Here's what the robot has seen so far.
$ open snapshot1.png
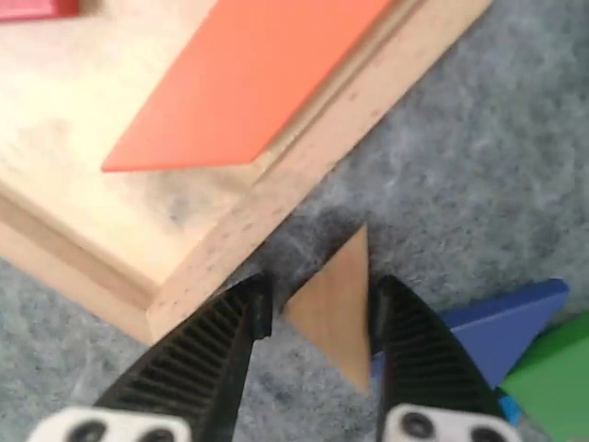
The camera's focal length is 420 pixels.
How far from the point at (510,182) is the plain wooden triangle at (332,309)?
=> 5.7 cm
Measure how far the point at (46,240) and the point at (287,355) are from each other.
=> 7.7 cm
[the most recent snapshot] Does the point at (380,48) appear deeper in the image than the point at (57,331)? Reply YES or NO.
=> NO
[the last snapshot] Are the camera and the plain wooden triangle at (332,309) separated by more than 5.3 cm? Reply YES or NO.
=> YES
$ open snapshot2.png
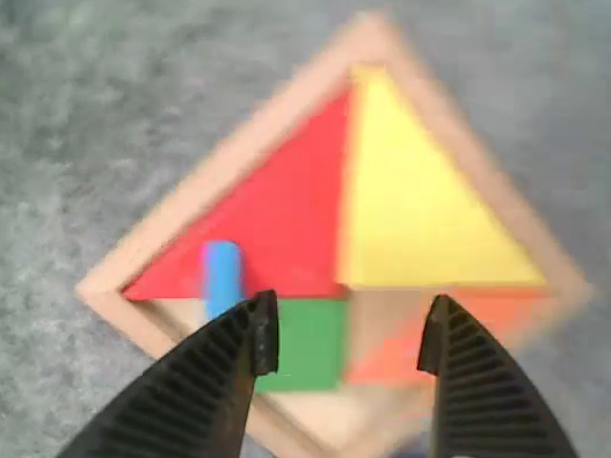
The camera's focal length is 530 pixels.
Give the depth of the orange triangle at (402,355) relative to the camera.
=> 18.1 cm
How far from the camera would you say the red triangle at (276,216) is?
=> 16.2 cm
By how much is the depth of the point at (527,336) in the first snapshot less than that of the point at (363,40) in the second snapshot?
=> 2.9 cm
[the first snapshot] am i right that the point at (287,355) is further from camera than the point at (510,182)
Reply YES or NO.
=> YES
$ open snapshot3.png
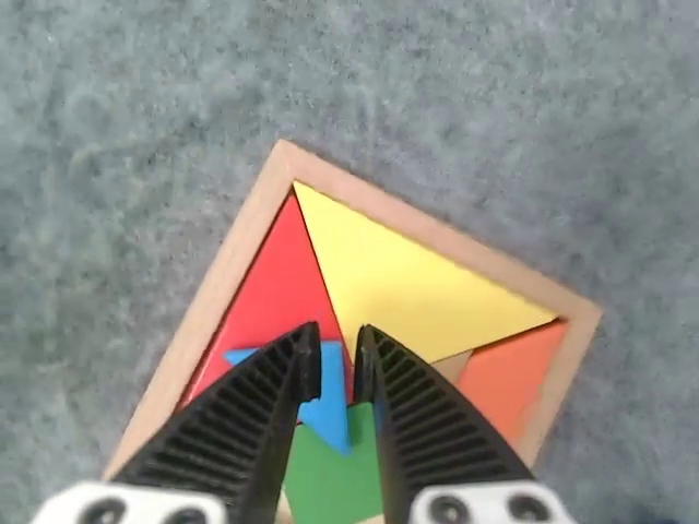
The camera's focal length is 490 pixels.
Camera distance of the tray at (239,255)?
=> 15.8 cm
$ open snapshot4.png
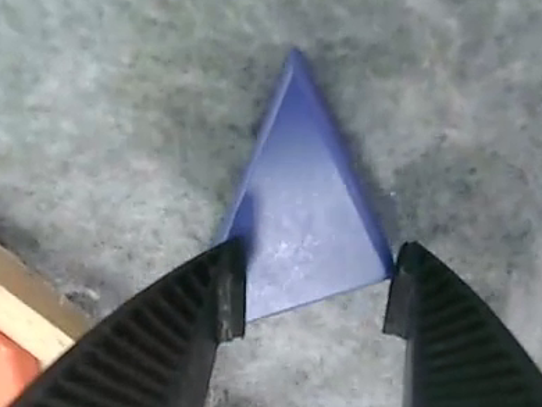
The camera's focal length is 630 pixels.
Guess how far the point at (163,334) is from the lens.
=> 10.2 cm
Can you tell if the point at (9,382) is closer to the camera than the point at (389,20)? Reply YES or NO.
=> NO
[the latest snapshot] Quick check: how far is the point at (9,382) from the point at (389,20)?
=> 10.7 cm
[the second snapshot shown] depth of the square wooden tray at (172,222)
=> 16.1 cm
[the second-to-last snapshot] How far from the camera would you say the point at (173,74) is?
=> 16.7 cm
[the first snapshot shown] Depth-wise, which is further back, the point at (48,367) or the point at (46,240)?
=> the point at (48,367)
